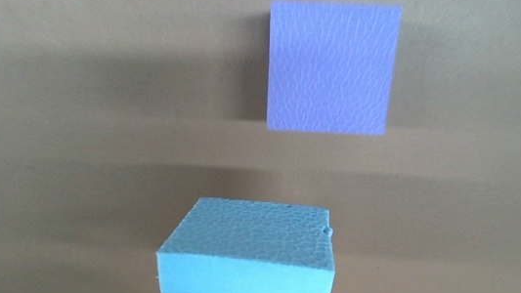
Query: How wide do my fingers need to spread to hold the purple block at (x=331, y=49)? Roughly is fine.
Result: ~54 mm
Query: How far apart are the purple block at (x=331, y=49) and the blue block at (x=246, y=267) in real space, point to point? Roughly is fine.
Result: ~101 mm
Query: distance from camera to the purple block at (x=331, y=49)? Roughly is fine.
Result: ~164 mm
